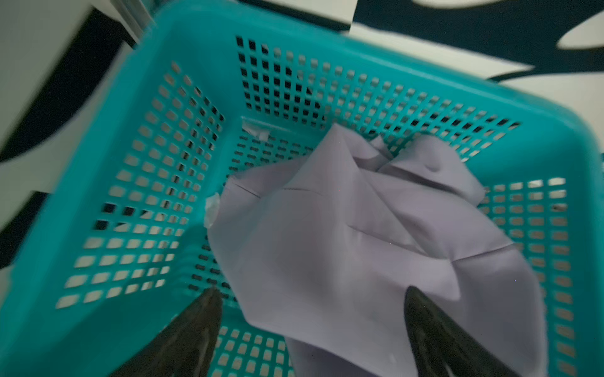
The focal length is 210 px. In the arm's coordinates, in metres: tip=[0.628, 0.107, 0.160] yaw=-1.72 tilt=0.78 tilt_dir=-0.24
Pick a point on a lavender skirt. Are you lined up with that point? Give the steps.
Lavender skirt: at (359, 235)
Going straight down, the gripper lands at: (303, 292)
Offset right in the picture ≈ 0.038 m
Offset up in the picture ≈ 0.030 m
Picture right, in the arm's axes = (cos(yaw), sin(yaw)) = (cos(-1.72), sin(-1.72)) = (-0.149, -0.989)
Picture up, in the arm's axes = (-sin(yaw), cos(yaw)) = (0.989, -0.149)
Move = offset right × picture right + offset up × picture up = 0.038 × (-0.149, -0.989) + 0.030 × (0.989, -0.149) = (0.024, -0.042) m
New position = tip + move = (0.628, 0.107) + (0.024, -0.042) = (0.652, 0.065) m
Length of the move = √(0.024² + (-0.042)²) = 0.048 m
Lined up (within 0.02 m)? 0.048 ≥ 0.02, so no
